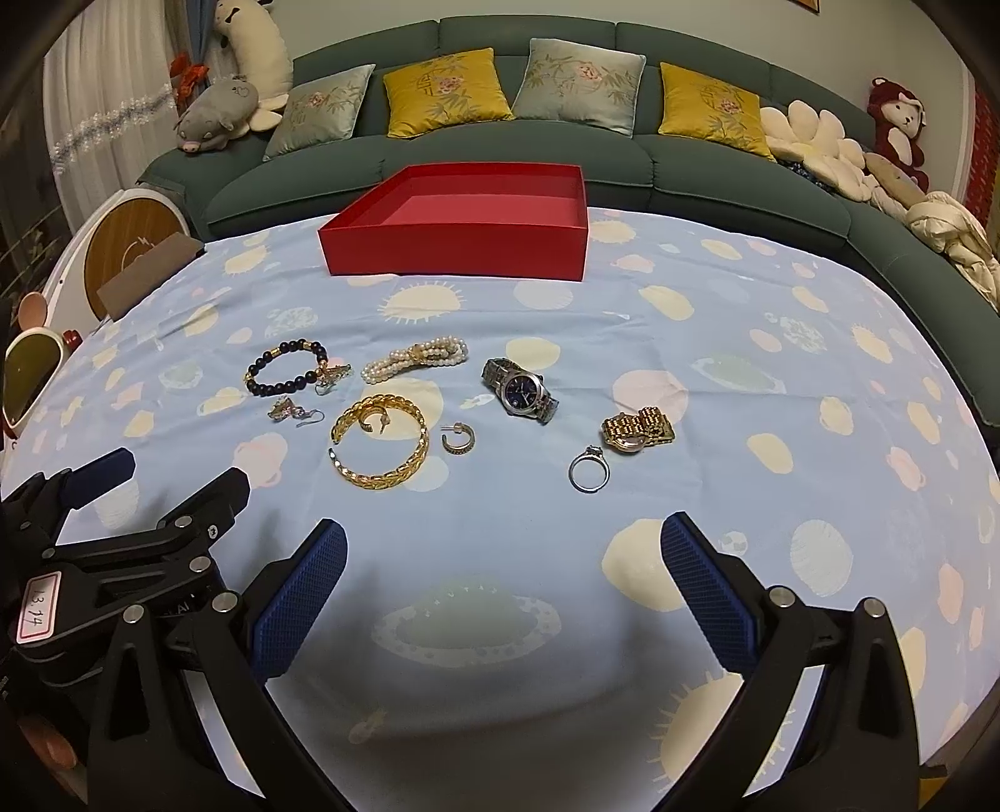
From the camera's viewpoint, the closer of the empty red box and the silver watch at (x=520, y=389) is the silver watch.
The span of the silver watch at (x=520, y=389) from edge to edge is 1.0 inches.
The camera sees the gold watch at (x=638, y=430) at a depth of 7.5 inches.
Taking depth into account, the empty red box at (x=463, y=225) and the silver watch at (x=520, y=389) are 6.2 inches apart.
